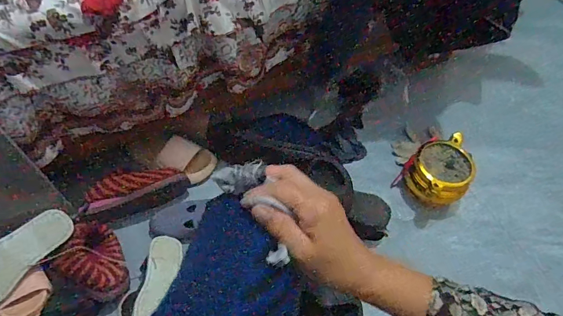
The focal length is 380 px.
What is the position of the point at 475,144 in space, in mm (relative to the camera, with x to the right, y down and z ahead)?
(547, -37, 1059)

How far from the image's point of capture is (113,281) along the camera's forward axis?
73.0 centimetres

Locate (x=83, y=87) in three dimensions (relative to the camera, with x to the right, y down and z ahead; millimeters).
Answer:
(-345, -124, 656)

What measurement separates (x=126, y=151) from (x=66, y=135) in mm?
117

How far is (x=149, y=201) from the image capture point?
0.825 m

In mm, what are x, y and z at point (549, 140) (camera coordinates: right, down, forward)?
(729, -46, 1024)

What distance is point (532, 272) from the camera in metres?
0.831

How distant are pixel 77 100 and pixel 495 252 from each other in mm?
922

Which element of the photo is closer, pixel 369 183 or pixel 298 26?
pixel 298 26

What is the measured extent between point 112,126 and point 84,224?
0.672ft

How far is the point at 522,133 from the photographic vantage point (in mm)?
1039

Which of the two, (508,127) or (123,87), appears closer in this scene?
(123,87)

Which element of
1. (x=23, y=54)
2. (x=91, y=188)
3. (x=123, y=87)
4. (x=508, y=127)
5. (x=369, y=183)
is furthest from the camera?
(x=508, y=127)

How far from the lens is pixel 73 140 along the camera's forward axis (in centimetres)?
73.1

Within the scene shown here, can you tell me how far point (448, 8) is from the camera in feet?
3.344

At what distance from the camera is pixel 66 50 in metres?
0.595

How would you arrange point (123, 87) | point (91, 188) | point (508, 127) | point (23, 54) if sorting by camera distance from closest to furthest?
1. point (23, 54)
2. point (123, 87)
3. point (91, 188)
4. point (508, 127)

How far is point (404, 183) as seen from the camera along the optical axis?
924mm

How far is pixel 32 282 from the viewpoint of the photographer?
698mm

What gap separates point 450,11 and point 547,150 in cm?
45.7

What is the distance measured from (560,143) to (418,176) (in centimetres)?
48.6

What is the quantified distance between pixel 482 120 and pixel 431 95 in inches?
6.24

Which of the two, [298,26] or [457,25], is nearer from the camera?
[298,26]
